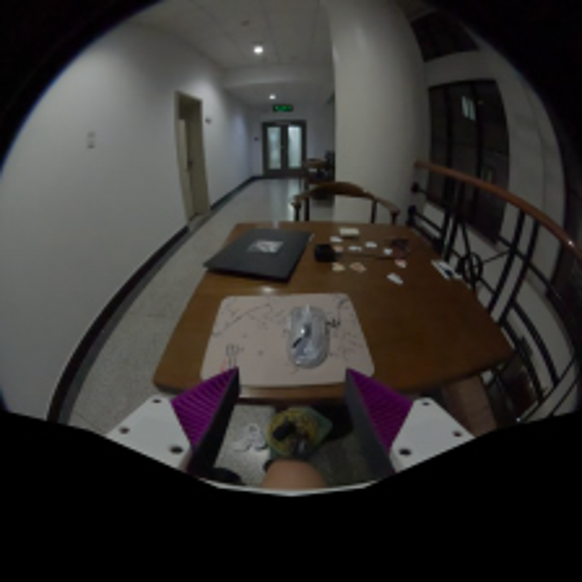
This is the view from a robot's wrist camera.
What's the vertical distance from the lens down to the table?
11.3 inches.

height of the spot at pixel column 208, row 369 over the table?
0.0 inches.

